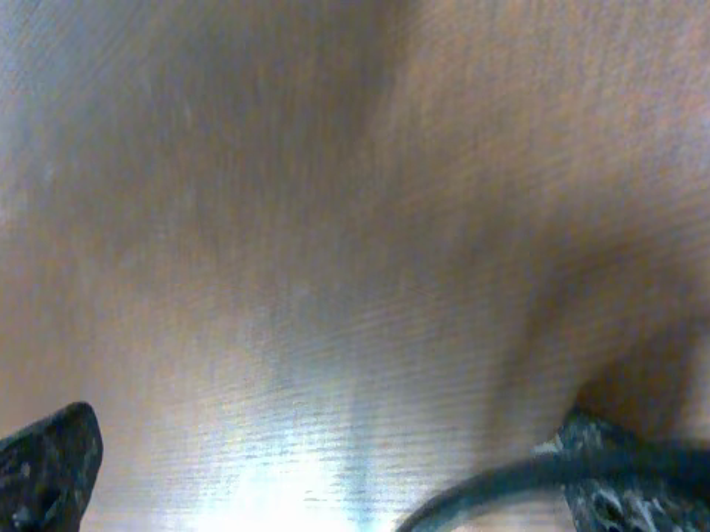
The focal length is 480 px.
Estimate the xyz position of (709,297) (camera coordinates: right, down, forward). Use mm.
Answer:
(55, 5, 76)

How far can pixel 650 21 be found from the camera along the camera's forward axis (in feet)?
0.235

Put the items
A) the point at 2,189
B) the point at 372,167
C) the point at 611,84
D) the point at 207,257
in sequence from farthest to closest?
1. the point at 2,189
2. the point at 207,257
3. the point at 372,167
4. the point at 611,84

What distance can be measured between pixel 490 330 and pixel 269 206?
0.187ft

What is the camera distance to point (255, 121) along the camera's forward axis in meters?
0.110

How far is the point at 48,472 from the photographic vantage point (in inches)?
2.94

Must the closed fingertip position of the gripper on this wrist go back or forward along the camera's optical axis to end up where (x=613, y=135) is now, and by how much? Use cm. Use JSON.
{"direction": "back", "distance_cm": 1.8}

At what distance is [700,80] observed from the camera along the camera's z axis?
2.78 inches

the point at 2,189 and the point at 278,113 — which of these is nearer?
the point at 278,113

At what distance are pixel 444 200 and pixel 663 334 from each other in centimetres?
4.3

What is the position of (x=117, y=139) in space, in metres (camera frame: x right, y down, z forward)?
(-0.068, -0.036, 0.135)

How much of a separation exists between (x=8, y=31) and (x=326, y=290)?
13.8 centimetres

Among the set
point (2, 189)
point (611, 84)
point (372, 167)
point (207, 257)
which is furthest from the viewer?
point (2, 189)

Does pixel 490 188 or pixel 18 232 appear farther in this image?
pixel 18 232

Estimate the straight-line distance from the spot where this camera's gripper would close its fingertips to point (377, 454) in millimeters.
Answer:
24

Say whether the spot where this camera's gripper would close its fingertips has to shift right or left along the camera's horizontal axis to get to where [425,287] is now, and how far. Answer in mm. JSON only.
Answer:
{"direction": "right", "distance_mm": 18}

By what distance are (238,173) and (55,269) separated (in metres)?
0.097

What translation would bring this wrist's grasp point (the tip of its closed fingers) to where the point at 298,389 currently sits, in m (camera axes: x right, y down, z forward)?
(-0.011, -0.003, 0.028)

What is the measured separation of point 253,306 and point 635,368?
8.4 centimetres

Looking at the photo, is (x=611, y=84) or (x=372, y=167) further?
(x=372, y=167)

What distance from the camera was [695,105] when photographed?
2.81 inches

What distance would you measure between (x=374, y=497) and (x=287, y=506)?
0.031 metres

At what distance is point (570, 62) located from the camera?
78mm

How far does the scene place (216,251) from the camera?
0.126 metres

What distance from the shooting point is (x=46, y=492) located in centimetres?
7.5

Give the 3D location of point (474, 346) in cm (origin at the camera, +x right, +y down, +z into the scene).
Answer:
(2.4, 1.6, 9.7)

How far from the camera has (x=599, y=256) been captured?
0.082 metres
